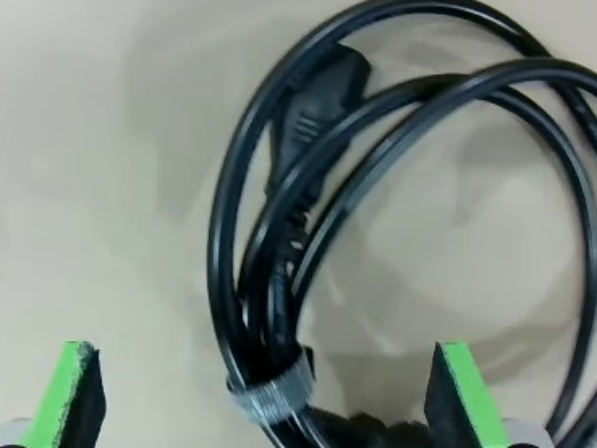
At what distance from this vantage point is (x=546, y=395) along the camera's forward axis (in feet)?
0.690

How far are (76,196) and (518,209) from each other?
0.144m

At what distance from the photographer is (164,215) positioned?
18.0cm

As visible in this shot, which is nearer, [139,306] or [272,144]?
[272,144]

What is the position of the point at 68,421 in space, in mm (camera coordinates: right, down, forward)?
(-47, 41, 109)

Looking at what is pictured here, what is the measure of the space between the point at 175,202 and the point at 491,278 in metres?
0.108

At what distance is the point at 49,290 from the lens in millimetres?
186

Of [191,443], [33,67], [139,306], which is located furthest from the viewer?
[191,443]

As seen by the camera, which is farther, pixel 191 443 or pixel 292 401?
pixel 191 443

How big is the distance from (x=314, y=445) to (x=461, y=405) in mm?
47

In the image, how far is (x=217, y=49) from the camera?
0.164m

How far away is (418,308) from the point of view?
7.66 inches

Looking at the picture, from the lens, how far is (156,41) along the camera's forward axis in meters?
0.162

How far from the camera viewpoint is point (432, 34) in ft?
0.542

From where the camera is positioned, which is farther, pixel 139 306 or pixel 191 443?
pixel 191 443

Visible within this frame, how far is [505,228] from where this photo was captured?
0.613 feet

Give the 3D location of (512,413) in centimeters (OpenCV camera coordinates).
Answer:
(8.6, 7.4, 21.3)

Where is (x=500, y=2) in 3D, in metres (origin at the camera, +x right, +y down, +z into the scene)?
(0.063, -0.067, 0.163)

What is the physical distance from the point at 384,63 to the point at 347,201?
0.048 metres

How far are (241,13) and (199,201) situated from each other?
2.31 inches

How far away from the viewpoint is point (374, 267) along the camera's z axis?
189mm

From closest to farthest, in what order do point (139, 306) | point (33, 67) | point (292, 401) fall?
point (292, 401) → point (33, 67) → point (139, 306)

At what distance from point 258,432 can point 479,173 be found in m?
0.122
